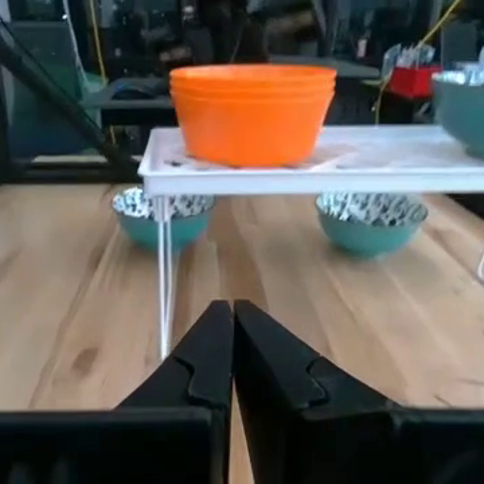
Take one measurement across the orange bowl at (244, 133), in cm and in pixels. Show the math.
Actual size ≈ 9.7 cm
Edges: (182, 130), (320, 128)
Size in pixels = √((320 − 182)² + (130 − 128)²) = 138 px
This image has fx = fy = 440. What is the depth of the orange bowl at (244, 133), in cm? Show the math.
Depth = focal length × actual size ÷ size in pixels = 440 × 9.7 ÷ 138 = 30.9 cm
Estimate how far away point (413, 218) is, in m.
0.476
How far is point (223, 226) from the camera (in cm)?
57.9
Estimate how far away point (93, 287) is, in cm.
44.5
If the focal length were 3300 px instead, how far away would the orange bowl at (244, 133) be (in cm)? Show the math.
Depth = focal length × actual size ÷ size in pixels = 3300 × 9.7 ÷ 138 = 232.0 cm
